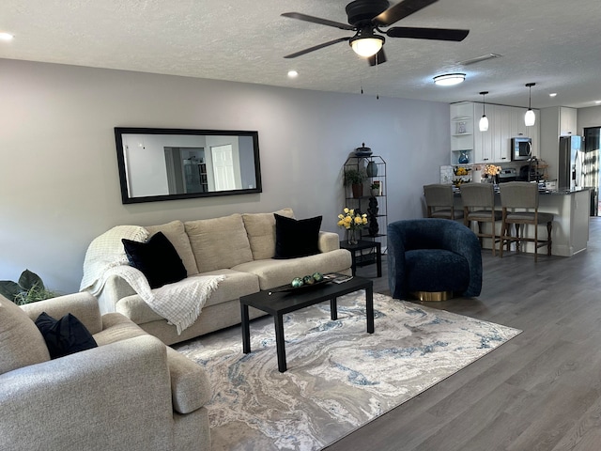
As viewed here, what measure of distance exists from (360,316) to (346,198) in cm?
242

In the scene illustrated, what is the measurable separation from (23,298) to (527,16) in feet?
14.4

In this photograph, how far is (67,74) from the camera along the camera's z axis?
12.0 feet

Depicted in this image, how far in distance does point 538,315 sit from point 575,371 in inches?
41.3

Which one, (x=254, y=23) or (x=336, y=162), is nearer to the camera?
(x=254, y=23)

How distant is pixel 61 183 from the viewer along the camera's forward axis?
3.70 m

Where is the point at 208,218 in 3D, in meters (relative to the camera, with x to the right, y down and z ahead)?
(-1.03, -0.08, 4.64)

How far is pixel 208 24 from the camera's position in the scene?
285 centimetres

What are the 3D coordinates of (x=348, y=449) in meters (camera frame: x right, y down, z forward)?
(0.24, 1.11, 2.05)

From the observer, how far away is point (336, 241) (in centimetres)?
475

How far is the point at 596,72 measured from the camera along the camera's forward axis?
5.23m

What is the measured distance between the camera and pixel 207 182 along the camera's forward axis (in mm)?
4574

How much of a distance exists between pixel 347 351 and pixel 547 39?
10.5ft

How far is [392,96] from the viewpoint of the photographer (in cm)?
633

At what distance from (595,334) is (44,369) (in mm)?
3621

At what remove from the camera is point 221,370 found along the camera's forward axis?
2953 mm

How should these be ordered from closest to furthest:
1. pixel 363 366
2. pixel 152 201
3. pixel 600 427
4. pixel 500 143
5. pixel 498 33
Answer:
pixel 600 427, pixel 363 366, pixel 498 33, pixel 152 201, pixel 500 143

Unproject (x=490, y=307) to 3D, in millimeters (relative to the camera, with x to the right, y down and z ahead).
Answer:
(1795, 776, 3896)

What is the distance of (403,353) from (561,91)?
5896 mm

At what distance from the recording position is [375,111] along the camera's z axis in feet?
20.5

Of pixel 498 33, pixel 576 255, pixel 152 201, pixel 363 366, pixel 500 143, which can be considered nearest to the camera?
pixel 363 366

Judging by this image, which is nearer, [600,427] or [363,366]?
[600,427]

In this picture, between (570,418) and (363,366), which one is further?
(363,366)
